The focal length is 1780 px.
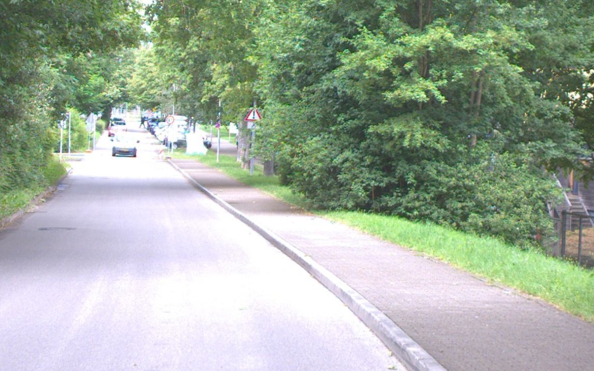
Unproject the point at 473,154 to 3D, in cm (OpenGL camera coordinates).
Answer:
(437, 78, -4431)

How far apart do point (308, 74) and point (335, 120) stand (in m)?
3.75

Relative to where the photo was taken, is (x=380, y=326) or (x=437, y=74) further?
(x=437, y=74)

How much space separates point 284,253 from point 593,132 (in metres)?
25.0

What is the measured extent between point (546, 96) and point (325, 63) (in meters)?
5.67

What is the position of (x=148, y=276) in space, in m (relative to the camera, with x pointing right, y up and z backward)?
(-2.08, -1.27, -24.90)

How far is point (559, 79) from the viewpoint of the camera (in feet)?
157

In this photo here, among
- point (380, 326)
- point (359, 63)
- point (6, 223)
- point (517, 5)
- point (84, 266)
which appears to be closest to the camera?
point (380, 326)

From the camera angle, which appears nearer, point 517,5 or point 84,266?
point 84,266

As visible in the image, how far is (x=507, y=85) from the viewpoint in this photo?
4420cm

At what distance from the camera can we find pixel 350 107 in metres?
45.2

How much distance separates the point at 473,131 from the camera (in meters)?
44.5

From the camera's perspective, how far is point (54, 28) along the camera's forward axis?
2786 centimetres

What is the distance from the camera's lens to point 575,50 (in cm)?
4631

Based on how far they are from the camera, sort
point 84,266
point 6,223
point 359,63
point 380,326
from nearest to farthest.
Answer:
1. point 380,326
2. point 84,266
3. point 6,223
4. point 359,63

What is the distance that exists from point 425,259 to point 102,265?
498 cm

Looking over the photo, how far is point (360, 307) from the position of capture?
62.9ft

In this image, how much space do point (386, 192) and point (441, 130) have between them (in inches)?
98.2

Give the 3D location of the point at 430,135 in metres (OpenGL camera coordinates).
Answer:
(3.20, 1.20, -43.00)

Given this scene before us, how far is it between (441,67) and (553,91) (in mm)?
2973

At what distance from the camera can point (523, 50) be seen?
4325 cm

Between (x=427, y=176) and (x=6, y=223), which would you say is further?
(x=427, y=176)

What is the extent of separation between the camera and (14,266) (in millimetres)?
27017
